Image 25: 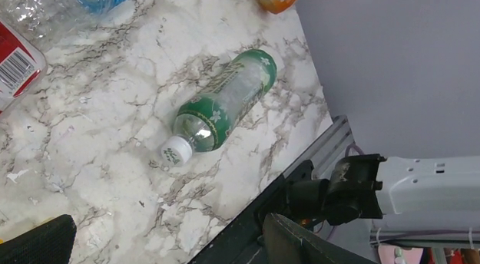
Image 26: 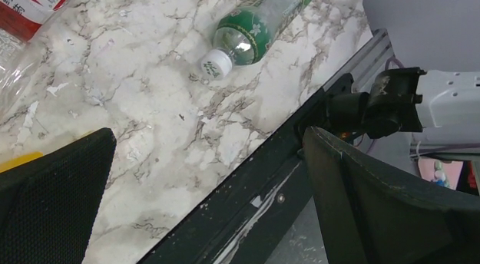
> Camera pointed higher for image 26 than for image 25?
no
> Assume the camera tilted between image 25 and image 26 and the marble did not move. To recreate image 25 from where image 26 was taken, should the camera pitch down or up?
up
